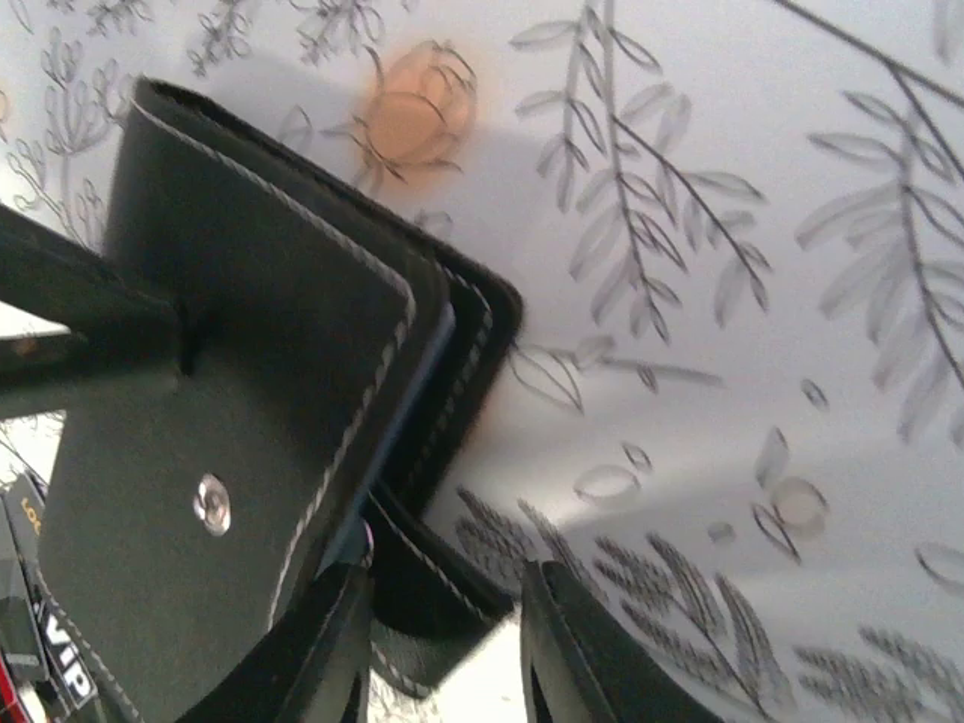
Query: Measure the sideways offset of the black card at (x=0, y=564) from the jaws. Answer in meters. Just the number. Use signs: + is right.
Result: -0.131
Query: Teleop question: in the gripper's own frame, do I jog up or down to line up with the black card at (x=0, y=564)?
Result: down
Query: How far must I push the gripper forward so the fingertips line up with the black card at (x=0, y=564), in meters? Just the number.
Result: 0.067
